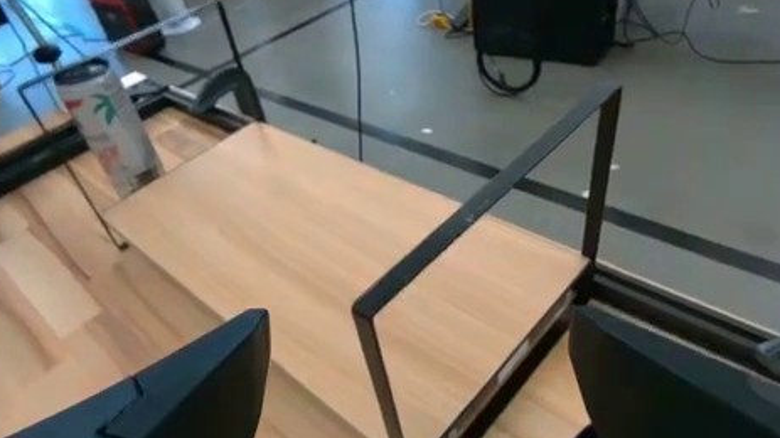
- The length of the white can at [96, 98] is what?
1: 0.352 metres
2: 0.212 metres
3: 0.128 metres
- 3
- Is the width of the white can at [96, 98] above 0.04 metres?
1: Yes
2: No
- 1
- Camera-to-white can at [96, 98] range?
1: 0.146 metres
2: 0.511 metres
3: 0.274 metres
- 2
